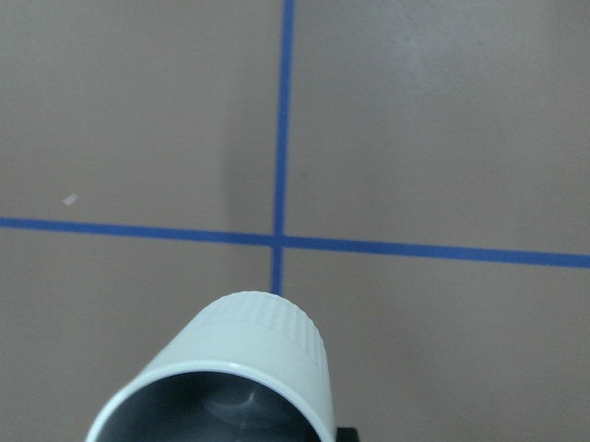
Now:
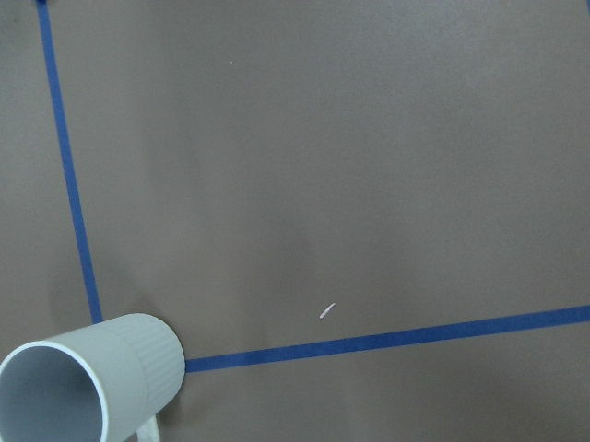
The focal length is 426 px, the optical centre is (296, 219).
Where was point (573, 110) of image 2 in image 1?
[257, 92]
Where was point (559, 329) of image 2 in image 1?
[212, 244]
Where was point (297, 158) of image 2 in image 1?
[74, 81]
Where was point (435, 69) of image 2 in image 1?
[179, 39]
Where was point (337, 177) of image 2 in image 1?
[98, 102]
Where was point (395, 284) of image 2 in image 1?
[118, 190]
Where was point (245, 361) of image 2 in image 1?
[8, 224]
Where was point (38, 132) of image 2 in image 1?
out of view
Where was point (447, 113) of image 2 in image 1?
[179, 73]
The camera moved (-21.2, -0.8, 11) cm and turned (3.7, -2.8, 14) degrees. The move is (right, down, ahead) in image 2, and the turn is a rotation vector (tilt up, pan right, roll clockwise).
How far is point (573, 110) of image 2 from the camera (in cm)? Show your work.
Same point in image 1: (257, 92)
Lens distortion: small
Without the rotation = (257, 92) rotated by (-3.7, 2.8, -14) degrees = (253, 132)
Disparity in x = 253 - 573 = -320 px
Pixels from centre = 253 - 296 = -43 px
Depth = (focal length * move right - pixels from centre * move ahead) / disparity = (426 * (-21.2) - (-43) * 11) / (-320) = (-9031.2 - (-473)) / (-320) = -8558.2 / (-320) = 26.7 cm
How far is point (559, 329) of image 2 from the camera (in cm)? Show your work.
Same point in image 1: (212, 244)
Lens distortion: small
Without the rotation = (212, 244) rotated by (-3.7, 2.8, -14) degrees = (245, 288)
Disparity in x = 245 - 559 = -314 px
Pixels from centre = 245 - 296 = -51 px
Depth = (focal length * move right - pixels from centre * move ahead) / disparity = (426 * (-21.2) - (-51) * 11) / (-314) = (-9031.2 - (-561)) / (-314) = -8470.2 / (-314) = 27.0 cm
